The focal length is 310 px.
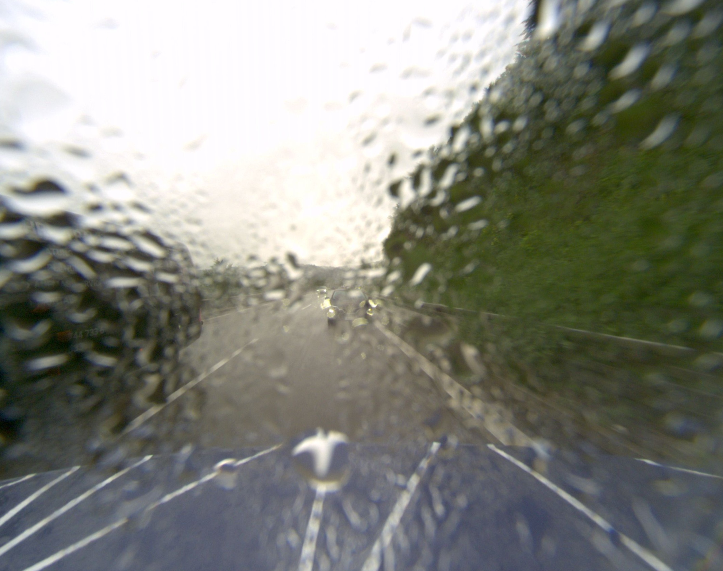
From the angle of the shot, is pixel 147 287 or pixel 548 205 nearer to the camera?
pixel 147 287

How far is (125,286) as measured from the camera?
4311mm

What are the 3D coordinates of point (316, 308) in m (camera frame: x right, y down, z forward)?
(-3.49, 1.70, 22.70)

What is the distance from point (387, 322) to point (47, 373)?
38.1ft

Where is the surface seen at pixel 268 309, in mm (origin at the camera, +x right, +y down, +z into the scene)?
(-6883, 1764, 21859)

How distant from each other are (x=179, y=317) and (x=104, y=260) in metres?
1.97

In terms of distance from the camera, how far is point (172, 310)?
542cm

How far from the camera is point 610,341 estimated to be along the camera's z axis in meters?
4.68

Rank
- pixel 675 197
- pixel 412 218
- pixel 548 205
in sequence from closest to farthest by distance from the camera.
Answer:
pixel 675 197 < pixel 548 205 < pixel 412 218

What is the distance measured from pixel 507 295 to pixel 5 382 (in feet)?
31.9

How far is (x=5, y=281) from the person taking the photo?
104 inches

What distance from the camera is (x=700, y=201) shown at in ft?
21.7

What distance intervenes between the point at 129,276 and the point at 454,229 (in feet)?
80.3

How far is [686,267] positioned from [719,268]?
0.48 metres

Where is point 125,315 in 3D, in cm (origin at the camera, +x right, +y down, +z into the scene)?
(-352, 45, 426)

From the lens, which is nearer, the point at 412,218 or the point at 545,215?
the point at 545,215

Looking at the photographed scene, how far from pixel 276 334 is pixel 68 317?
7424 mm

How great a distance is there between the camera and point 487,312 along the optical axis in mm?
8803

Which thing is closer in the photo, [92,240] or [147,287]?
[92,240]

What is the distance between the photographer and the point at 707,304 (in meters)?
4.02

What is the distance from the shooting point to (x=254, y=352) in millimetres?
7698

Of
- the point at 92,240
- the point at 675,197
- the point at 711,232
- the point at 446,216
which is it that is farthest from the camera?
the point at 446,216

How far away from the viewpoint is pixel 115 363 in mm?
3973
